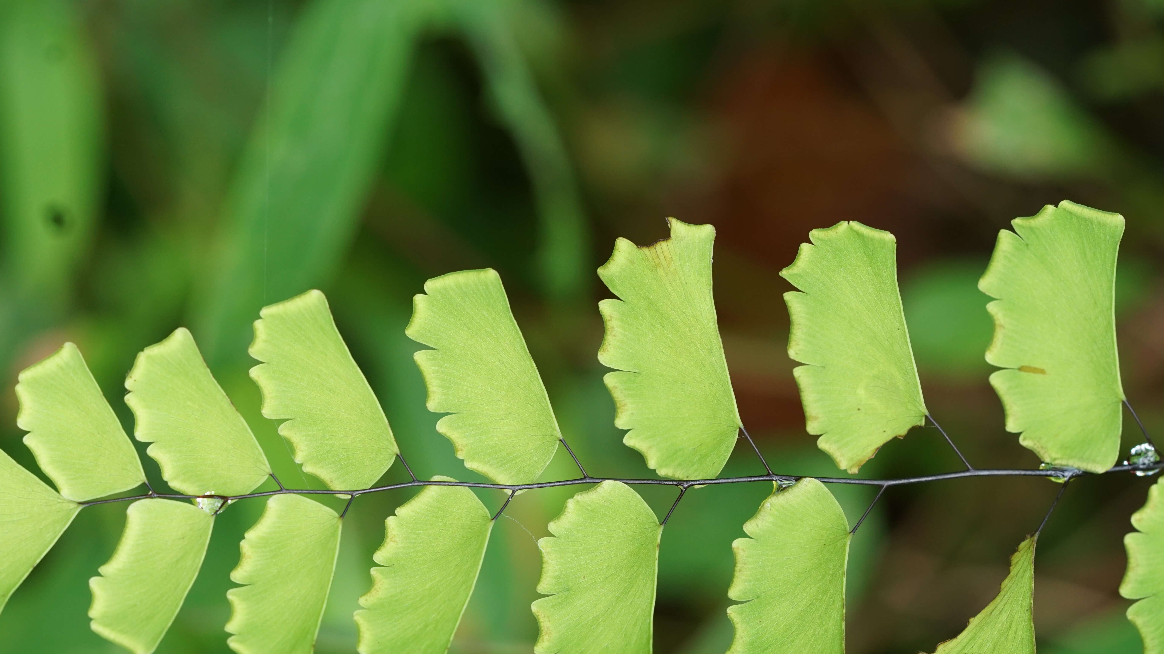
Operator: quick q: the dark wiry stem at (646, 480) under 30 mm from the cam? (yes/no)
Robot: no
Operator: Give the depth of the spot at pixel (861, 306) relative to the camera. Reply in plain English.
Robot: Depth: 76 mm.
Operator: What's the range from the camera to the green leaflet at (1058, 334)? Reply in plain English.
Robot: The green leaflet at (1058, 334) sits about 76 mm away.
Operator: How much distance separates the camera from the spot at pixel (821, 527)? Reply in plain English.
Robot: That's 76 mm.
